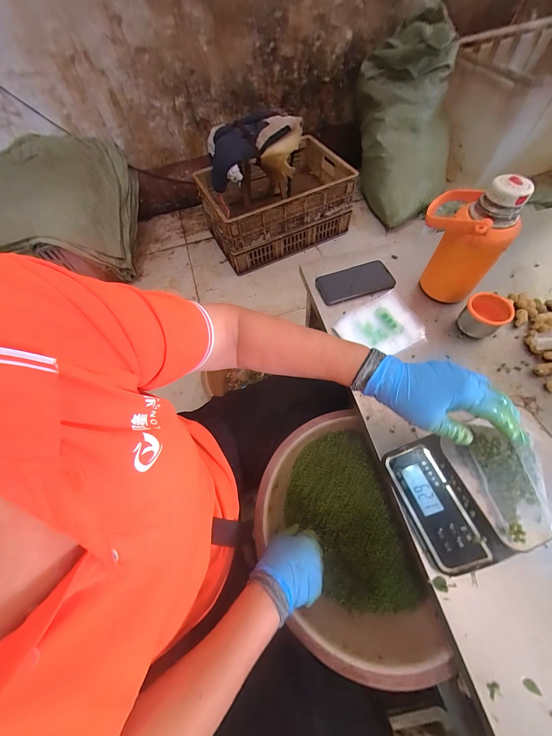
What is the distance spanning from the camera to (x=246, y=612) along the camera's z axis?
320mm

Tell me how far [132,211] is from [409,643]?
69.69 inches

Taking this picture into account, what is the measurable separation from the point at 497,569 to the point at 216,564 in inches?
14.10

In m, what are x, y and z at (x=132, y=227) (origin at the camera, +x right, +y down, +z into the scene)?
(-0.726, -0.710, 1.366)

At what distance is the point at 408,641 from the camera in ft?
1.290

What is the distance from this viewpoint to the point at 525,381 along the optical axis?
459 millimetres

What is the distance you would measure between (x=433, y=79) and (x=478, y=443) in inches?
64.34

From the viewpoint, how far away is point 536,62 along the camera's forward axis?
158.7 centimetres

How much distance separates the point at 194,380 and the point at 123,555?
2.617 ft

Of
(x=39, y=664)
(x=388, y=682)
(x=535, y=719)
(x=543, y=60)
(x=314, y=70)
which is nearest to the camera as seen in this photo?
(x=39, y=664)

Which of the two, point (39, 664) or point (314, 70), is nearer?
point (39, 664)

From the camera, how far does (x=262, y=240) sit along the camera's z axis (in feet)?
3.933

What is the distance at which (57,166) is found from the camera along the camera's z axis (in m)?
1.251

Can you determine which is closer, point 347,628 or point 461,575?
point 461,575

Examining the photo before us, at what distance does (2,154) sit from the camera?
1.229 meters

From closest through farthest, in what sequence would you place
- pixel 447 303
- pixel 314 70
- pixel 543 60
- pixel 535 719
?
pixel 535 719 → pixel 447 303 → pixel 314 70 → pixel 543 60

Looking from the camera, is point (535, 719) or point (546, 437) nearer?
point (535, 719)

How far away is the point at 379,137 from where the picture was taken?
1.340 m

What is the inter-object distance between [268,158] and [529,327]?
101.6 centimetres

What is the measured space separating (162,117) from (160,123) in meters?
0.048

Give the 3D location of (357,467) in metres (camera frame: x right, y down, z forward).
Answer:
(0.155, 0.188, 0.511)

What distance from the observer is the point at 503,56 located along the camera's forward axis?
1.493 metres

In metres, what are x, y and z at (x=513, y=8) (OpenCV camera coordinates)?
(1.216, -1.838, 1.381)
